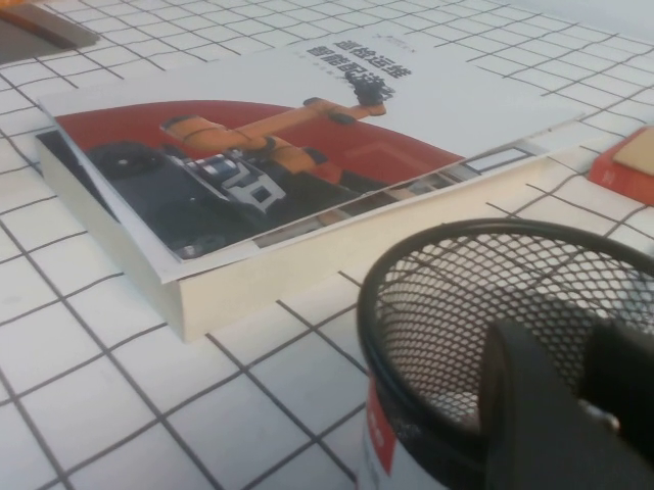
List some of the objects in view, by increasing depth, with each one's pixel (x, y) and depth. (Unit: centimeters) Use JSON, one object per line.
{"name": "red and white can", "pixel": [386, 463], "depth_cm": 15.2}
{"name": "thick white book", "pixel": [195, 305], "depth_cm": 27.1}
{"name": "red box", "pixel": [618, 178], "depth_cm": 39.6}

